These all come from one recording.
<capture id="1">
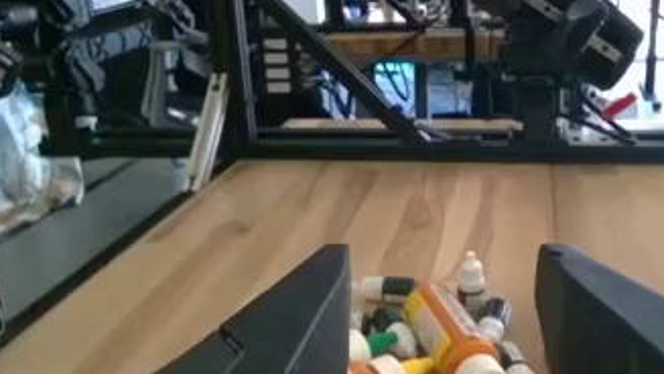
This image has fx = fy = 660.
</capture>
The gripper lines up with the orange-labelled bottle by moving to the right.
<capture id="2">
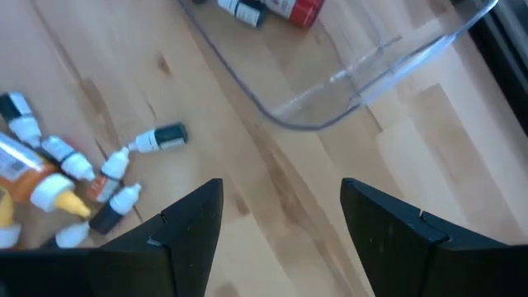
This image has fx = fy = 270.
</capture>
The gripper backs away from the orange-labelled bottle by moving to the right.
